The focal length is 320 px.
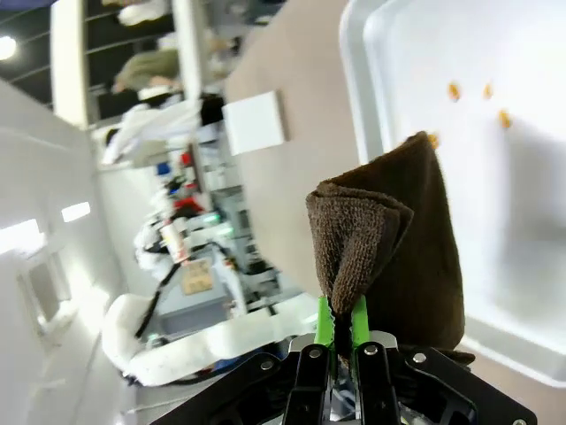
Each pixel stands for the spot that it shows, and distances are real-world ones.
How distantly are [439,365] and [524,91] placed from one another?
21.0 cm

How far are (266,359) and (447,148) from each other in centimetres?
25.8

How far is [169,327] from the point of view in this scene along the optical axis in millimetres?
5730

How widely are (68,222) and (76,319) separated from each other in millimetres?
1293

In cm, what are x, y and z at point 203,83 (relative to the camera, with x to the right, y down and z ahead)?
(-42.3, -78.5, 168.6)

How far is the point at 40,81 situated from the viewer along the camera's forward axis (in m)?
4.17

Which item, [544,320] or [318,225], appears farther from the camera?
[544,320]

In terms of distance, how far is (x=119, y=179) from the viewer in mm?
5530

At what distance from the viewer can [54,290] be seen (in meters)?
2.61

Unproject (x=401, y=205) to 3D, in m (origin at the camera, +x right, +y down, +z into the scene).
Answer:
(0.047, -0.006, 0.117)

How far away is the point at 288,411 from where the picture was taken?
74 mm

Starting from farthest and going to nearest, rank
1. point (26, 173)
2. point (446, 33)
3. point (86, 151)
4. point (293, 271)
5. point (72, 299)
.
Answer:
point (86, 151) > point (72, 299) > point (26, 173) > point (293, 271) > point (446, 33)

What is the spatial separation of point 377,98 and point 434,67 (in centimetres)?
9.5

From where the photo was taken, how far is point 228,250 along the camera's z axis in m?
2.60

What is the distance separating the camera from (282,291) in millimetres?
2654

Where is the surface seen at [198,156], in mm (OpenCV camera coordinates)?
(-566, -467, 2211)

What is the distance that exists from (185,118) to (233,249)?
111.5cm

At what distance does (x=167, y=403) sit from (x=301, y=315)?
3.58 meters

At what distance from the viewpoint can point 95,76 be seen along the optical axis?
16.293ft

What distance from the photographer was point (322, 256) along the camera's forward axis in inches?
5.20

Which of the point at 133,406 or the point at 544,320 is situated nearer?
the point at 544,320

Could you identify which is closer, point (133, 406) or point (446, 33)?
point (446, 33)

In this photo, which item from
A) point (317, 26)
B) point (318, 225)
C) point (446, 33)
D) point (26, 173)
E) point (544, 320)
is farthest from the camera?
point (26, 173)
